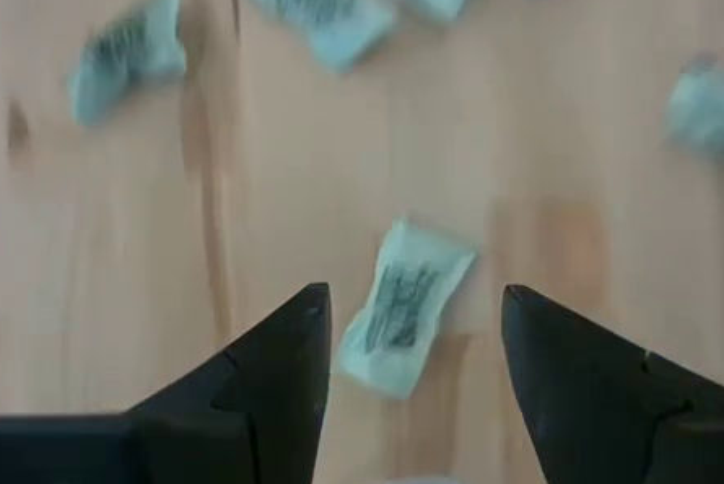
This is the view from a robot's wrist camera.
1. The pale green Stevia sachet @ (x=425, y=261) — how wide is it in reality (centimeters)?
3 centimeters.
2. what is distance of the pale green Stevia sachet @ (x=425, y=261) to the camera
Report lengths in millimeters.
192 millimeters.
